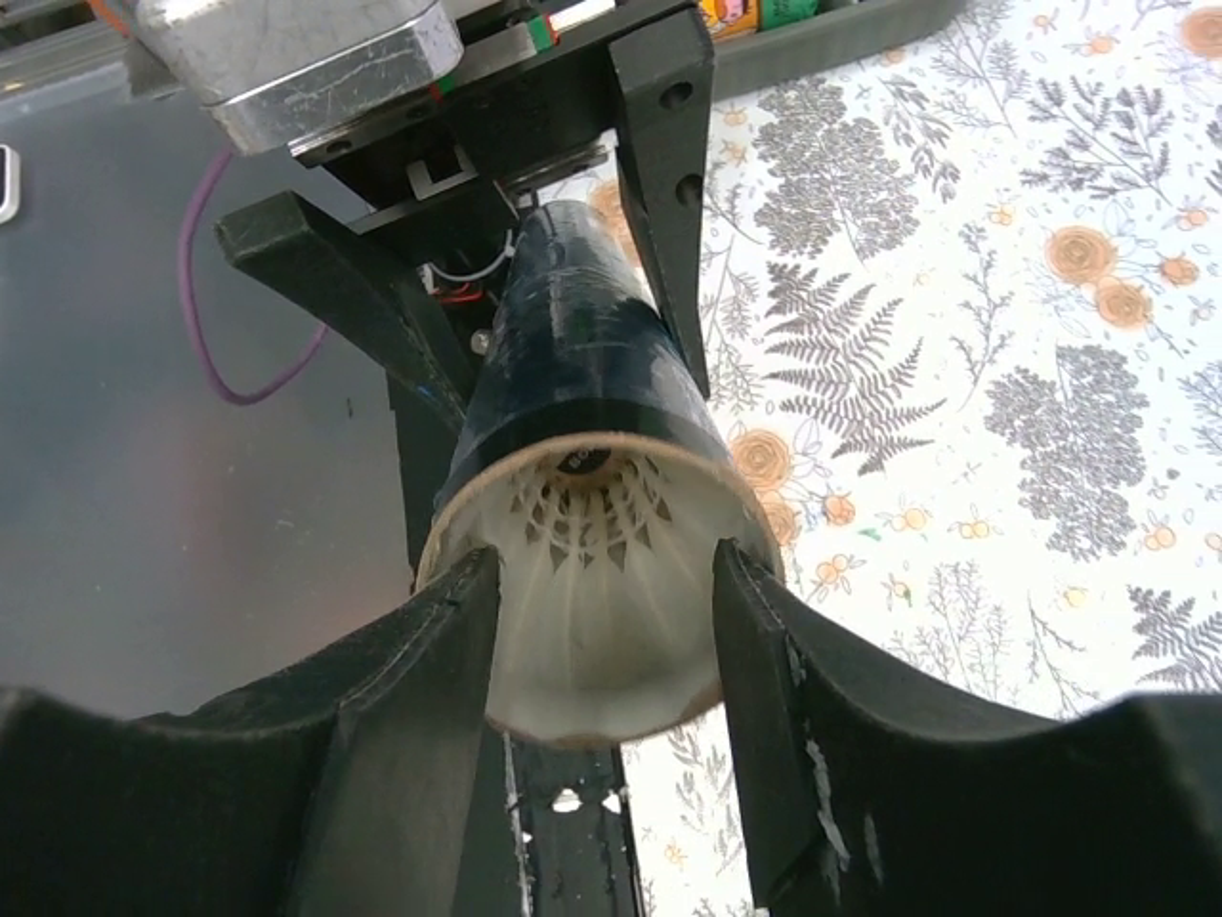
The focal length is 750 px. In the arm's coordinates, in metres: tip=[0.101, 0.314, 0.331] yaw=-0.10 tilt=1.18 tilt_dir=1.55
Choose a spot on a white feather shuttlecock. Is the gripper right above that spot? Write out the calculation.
White feather shuttlecock: pixel (604, 524)
Where the gripper would land: (621, 576)
Offset right in the picture ≈ -0.005 m
Offset up in the picture ≈ 0.014 m
Picture right, in the arm's axes = (cos(yaw), sin(yaw)) = (cos(-0.10), sin(-0.10)) = (0.995, -0.100)
Picture up, in the arm's axes = (-sin(yaw), cos(yaw)) = (0.100, 0.995)
Move = offset right · picture right + offset up · picture up = -0.005 · (0.995, -0.100) + 0.014 · (0.100, 0.995) = (-0.004, 0.014) m
Target = tip + move = (0.101, 0.314) + (-0.004, 0.014) = (0.097, 0.328) m
Distance to move = √((-0.004)² + 0.014²) = 0.015 m
Lined up (within 0.02 m)? 0.015 < 0.02, so yes
